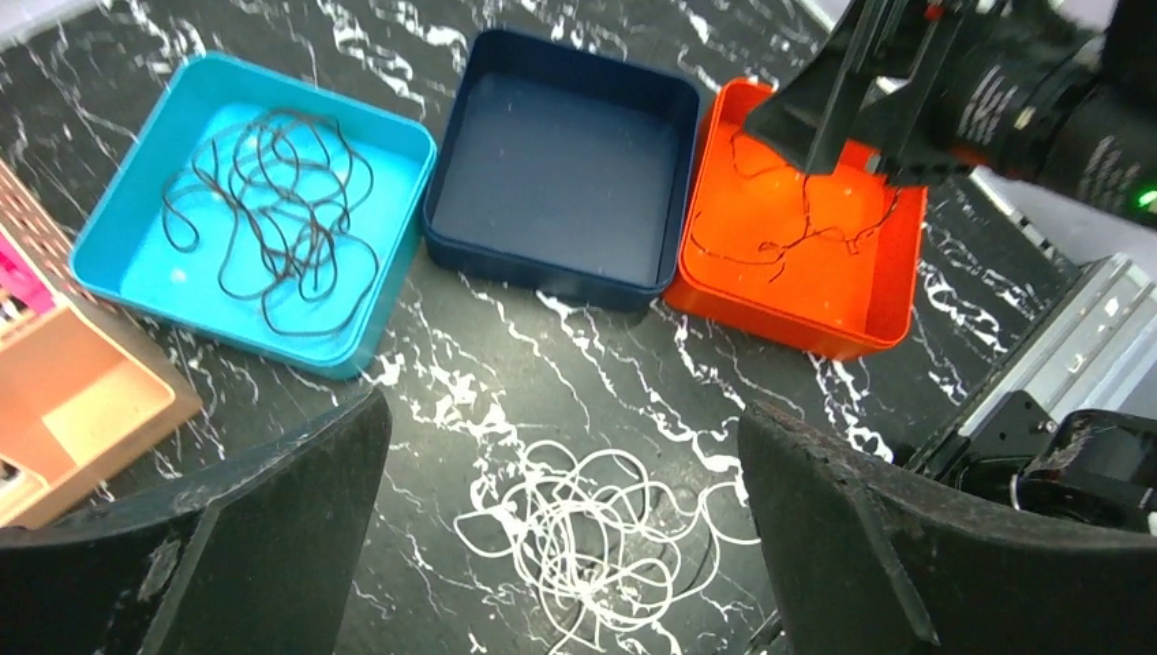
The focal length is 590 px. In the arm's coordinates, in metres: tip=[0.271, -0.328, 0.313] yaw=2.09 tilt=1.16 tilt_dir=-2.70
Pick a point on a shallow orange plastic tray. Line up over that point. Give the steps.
Shallow orange plastic tray: at (801, 242)
Spot straight below the gripper: (496, 468)
Offset right in the image ~ 0.254 m
Offset up in the image ~ 0.191 m
Image right, in the arm's axes = (cos(yaw), sin(yaw)) = (cos(2.09), sin(2.09)) = (-0.496, 0.868)
Image up, in the arm's axes = (-sin(yaw), cos(yaw)) = (-0.868, -0.496)
Move = offset right * image right + offset up * image up = 0.254 * (-0.496, 0.868) + 0.191 * (-0.868, -0.496) = (-0.292, 0.126) m
Goal = tip + move = (0.271, -0.328) + (-0.292, 0.126) = (-0.021, -0.202) m
Length of the move = sqrt((-0.292)**2 + 0.126**2) = 0.318 m
Lined up before the move (within 0.02 m)? 0.318 >= 0.02, so no
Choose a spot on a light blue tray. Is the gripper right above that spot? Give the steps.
Light blue tray: at (130, 266)
Spot straight below the gripper: (496, 468)
Offset right in the image ~ -0.264 m
Offset up in the image ~ 0.137 m
Image right, in the arm's axes = (cos(yaw), sin(yaw)) = (cos(2.09), sin(2.09)) = (-0.496, 0.868)
Image up, in the arm's axes = (-sin(yaw), cos(yaw)) = (-0.868, -0.496)
Move = offset right * image right + offset up * image up = -0.264 * (-0.496, 0.868) + 0.137 * (-0.868, -0.496) = (0.012, -0.297) m
Goal = tip + move = (0.271, -0.328) + (0.012, -0.297) = (0.283, -0.625) m
Length of the move = sqrt(0.012**2 + (-0.297)**2) = 0.297 m
Lined up (within 0.02 m)? 0.297 >= 0.02, so no
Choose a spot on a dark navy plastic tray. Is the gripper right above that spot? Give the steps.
Dark navy plastic tray: at (555, 198)
Spot straight below the gripper: (496, 468)
Offset right in the image ~ 0.041 m
Offset up in the image ~ 0.215 m
Image right, in the arm's axes = (cos(yaw), sin(yaw)) = (cos(2.09), sin(2.09)) = (-0.496, 0.868)
Image up, in the arm's axes = (-sin(yaw), cos(yaw)) = (-0.868, -0.496)
Move = offset right * image right + offset up * image up = 0.041 * (-0.496, 0.868) + 0.215 * (-0.868, -0.496) = (-0.207, -0.071) m
Goal = tip + move = (0.271, -0.328) + (-0.207, -0.071) = (0.064, -0.399) m
Length of the move = sqrt((-0.207)**2 + (-0.071)**2) = 0.219 m
Lined up (within 0.02 m)? 0.219 >= 0.02, so no
